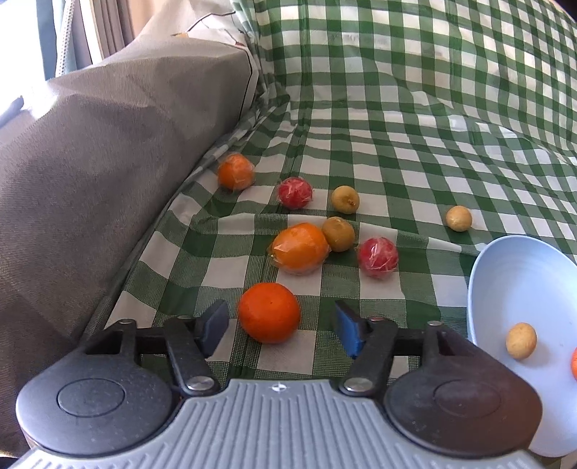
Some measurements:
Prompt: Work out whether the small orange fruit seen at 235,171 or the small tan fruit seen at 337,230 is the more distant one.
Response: The small orange fruit

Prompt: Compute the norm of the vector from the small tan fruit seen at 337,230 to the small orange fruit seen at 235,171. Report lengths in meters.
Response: 0.121 m

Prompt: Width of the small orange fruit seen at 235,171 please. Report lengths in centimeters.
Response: 3.7 cm

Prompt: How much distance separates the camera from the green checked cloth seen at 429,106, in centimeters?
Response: 37.6 cm

